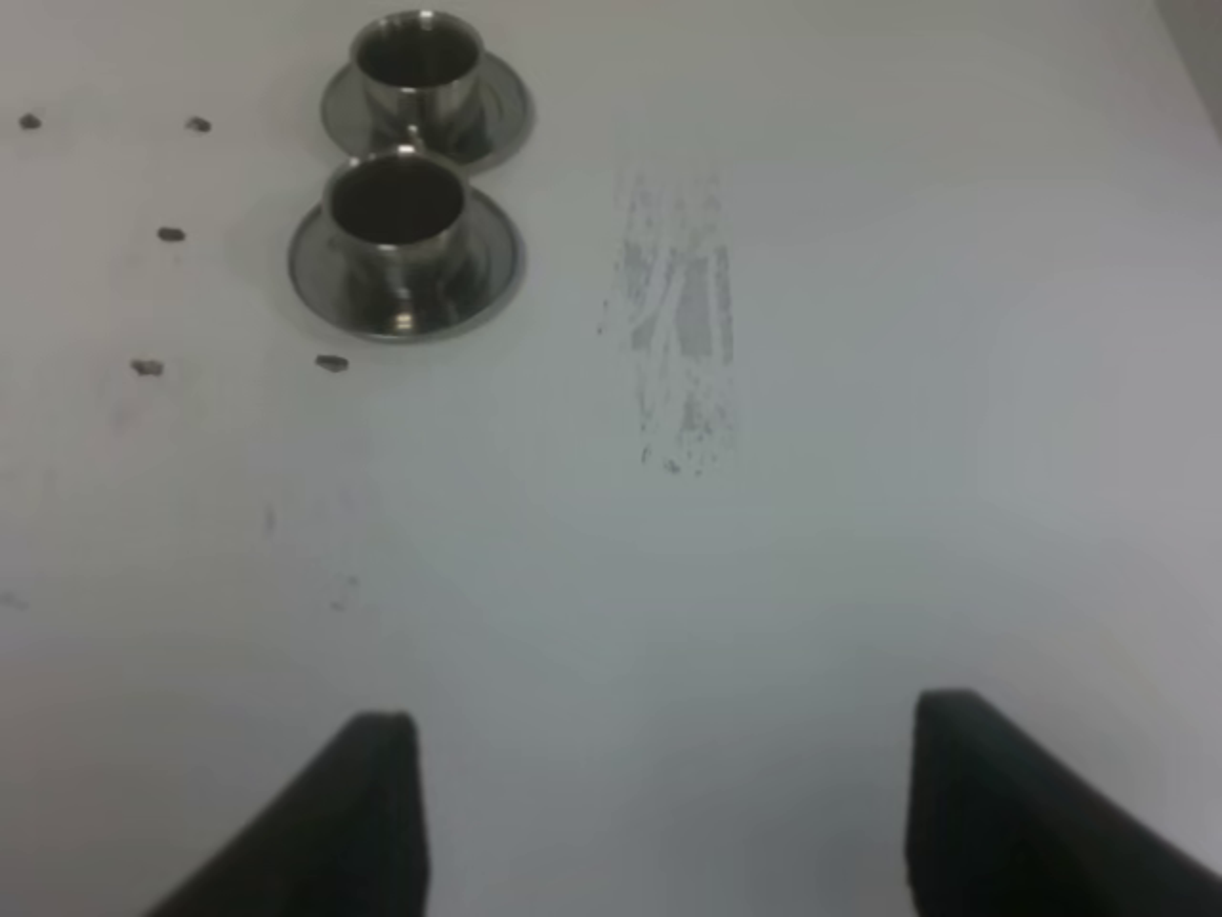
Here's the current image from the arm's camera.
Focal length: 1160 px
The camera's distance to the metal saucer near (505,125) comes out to 0.546 metres.
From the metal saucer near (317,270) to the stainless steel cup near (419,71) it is 0.122 metres.
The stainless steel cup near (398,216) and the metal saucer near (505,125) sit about 0.093 metres from each other.
